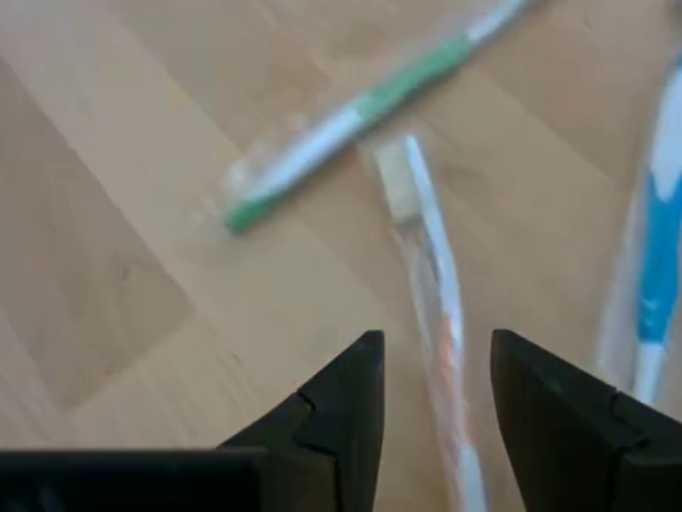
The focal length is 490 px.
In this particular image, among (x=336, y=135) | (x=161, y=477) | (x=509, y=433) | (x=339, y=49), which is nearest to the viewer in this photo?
(x=161, y=477)

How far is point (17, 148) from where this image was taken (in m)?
0.196

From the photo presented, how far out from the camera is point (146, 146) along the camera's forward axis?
0.628ft

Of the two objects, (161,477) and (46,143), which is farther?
(46,143)

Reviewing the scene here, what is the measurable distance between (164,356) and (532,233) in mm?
126

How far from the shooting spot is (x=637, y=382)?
13.8cm

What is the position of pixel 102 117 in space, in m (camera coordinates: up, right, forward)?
(0.053, -0.092, 0.199)

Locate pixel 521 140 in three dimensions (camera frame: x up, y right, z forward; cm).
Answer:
(4.3, 6.7, 17.7)

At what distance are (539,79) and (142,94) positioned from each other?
0.157 metres

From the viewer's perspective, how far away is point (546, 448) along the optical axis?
0.240 ft

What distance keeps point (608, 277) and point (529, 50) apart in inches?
3.94

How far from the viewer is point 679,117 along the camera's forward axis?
0.166 metres

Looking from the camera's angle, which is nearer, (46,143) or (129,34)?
(46,143)

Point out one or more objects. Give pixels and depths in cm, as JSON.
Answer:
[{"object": "orange-striped toothbrush", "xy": [441, 368], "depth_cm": 14.6}]

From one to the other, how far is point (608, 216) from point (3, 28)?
25.8cm

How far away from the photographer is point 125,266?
171 millimetres

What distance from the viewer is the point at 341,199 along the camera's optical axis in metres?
0.174

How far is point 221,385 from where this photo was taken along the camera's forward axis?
151 millimetres
